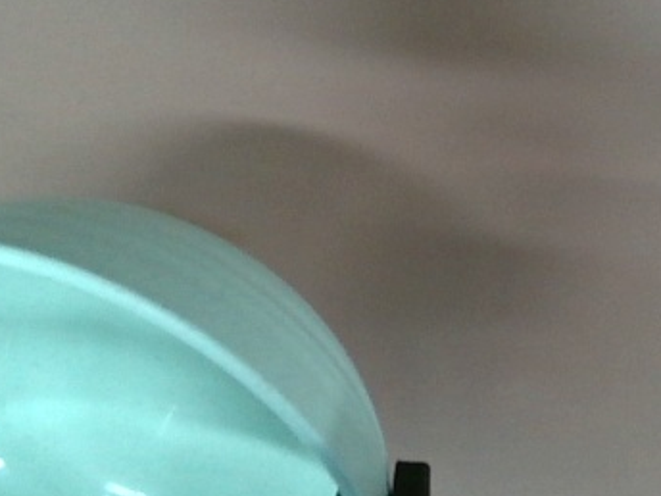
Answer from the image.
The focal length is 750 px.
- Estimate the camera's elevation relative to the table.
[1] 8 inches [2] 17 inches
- 1
